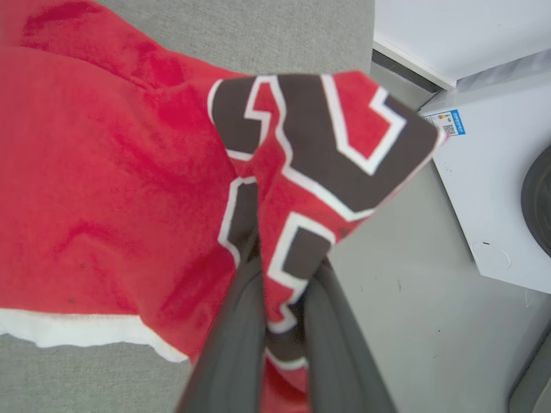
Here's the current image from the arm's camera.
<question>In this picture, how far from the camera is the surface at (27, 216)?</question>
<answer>0.122m, roughly.</answer>
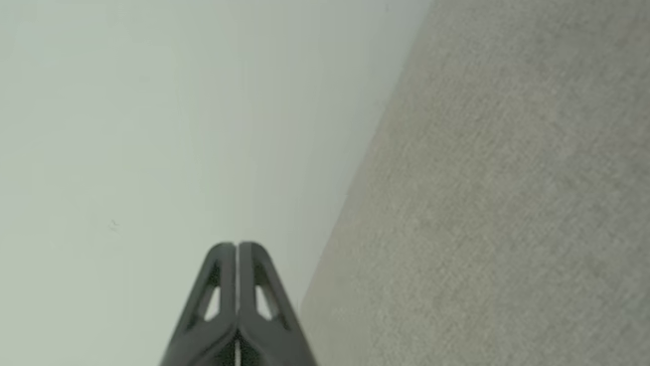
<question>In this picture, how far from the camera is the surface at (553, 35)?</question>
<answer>0.248m, roughly.</answer>
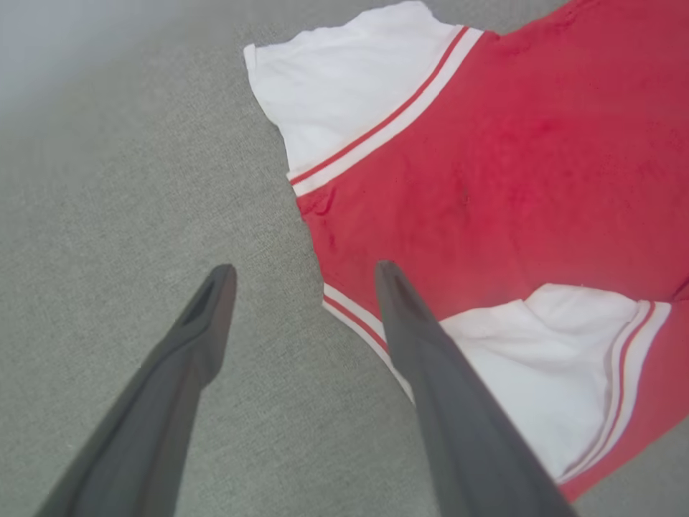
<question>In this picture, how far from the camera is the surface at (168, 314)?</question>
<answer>0.224m, roughly.</answer>
